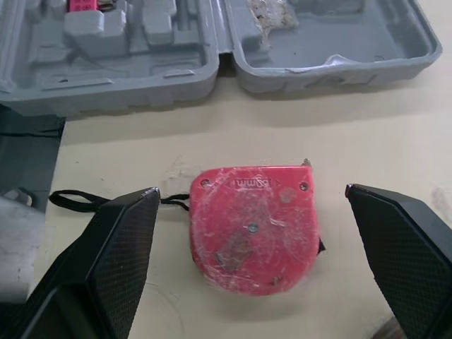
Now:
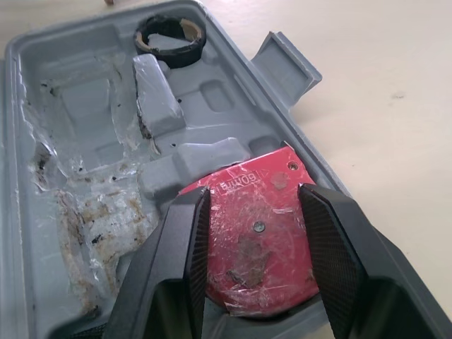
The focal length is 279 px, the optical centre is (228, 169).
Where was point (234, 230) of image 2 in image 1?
moved
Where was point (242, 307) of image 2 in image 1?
moved
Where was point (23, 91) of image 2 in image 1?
out of view
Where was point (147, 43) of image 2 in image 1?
out of view
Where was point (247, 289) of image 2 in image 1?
moved
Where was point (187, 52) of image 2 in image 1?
out of view
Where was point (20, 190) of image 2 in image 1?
out of view
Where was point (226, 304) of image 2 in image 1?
moved
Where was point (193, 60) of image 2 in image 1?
out of view
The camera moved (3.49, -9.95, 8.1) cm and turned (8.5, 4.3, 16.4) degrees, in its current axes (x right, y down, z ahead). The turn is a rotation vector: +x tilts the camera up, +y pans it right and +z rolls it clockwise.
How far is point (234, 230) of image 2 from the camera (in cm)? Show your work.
Same point in image 1: it moved, so can't triangulate
Depth by eye ≈ 10.0 cm
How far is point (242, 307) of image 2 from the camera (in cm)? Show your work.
Same point in image 1: it moved, so can't triangulate
Depth by eye ≈ 8.8 cm
